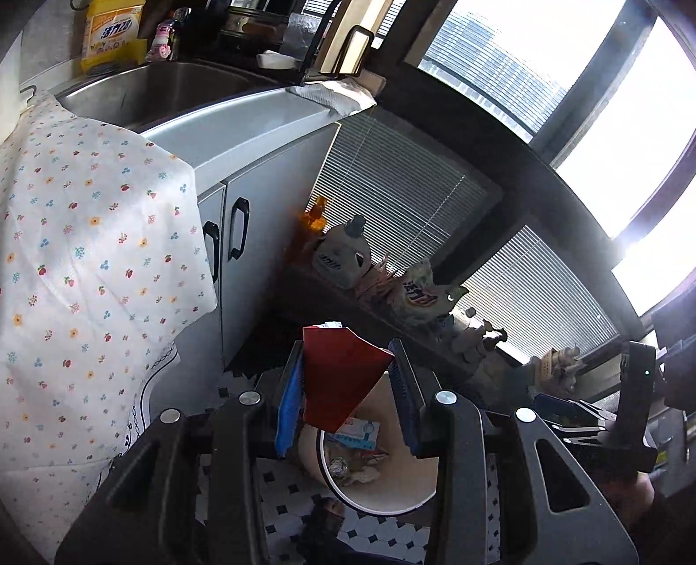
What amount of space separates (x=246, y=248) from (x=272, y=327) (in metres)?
0.683

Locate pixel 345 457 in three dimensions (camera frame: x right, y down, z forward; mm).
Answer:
(-4, 376, 497)

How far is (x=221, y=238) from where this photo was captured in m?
0.347

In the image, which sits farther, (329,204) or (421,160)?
(329,204)

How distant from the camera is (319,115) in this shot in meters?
0.347

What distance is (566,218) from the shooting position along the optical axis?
0.537m

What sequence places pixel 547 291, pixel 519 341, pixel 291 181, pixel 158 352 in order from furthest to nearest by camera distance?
1. pixel 519 341
2. pixel 547 291
3. pixel 291 181
4. pixel 158 352

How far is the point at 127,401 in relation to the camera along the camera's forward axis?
0.620 feet

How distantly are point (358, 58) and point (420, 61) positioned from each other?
14.5 cm

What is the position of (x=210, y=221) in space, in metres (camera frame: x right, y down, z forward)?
(-0.164, -0.073, 0.292)

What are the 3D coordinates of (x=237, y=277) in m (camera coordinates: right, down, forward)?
(-0.214, -0.010, 0.499)

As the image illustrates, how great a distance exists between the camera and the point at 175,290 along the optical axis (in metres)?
0.230

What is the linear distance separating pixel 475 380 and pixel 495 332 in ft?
0.715

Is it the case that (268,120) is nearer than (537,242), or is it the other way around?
(268,120)

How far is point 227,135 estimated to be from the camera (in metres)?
0.231

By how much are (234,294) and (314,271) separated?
36.9cm

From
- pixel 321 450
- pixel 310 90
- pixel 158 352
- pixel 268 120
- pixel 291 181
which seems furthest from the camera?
pixel 291 181

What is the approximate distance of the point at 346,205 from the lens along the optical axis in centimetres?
80.6

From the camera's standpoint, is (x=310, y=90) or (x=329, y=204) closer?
(x=310, y=90)

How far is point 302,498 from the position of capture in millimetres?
764

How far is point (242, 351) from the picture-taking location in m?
0.997

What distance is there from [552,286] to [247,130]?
90.5cm

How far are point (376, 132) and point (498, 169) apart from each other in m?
0.323
